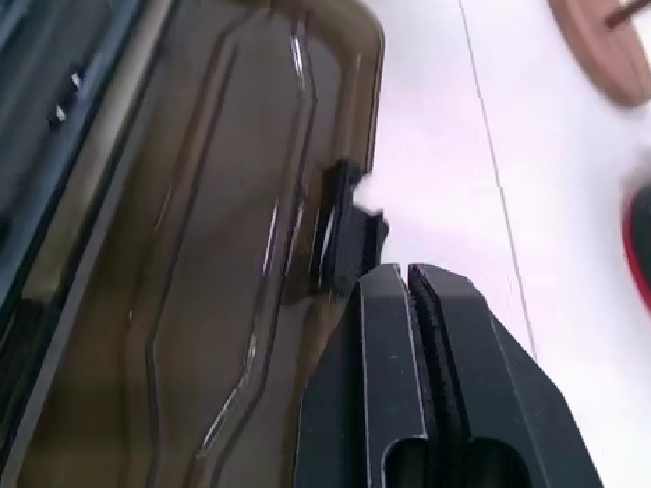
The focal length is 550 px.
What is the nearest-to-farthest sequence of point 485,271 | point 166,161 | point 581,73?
point 166,161 → point 485,271 → point 581,73

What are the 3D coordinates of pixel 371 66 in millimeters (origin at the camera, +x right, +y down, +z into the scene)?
(21, -81, 251)

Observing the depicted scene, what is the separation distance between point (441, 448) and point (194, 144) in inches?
5.40

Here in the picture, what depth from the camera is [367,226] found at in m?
0.202

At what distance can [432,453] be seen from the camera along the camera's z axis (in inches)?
2.37

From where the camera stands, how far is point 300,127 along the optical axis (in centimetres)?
21.0

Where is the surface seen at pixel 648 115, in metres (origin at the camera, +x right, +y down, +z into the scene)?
(0.299, -0.119, 0.505)

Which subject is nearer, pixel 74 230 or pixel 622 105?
pixel 74 230

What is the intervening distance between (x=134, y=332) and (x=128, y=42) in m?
0.084

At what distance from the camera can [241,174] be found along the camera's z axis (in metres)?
0.186

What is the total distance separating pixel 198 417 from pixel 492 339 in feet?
0.334

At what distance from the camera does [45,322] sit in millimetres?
127

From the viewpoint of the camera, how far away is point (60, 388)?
12.6 cm

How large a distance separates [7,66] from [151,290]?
6.5 cm

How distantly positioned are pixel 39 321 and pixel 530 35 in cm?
39.6

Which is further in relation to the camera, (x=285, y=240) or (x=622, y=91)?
(x=622, y=91)

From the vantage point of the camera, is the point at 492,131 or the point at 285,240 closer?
the point at 285,240

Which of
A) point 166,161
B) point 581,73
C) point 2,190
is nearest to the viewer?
point 2,190

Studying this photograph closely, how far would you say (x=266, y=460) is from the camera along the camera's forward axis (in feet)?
0.515

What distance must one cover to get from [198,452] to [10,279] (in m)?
0.063

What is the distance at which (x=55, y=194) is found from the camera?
0.127 meters

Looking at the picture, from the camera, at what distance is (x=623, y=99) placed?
460 millimetres

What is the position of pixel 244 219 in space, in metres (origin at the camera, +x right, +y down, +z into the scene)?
(-0.026, -0.008, 0.181)
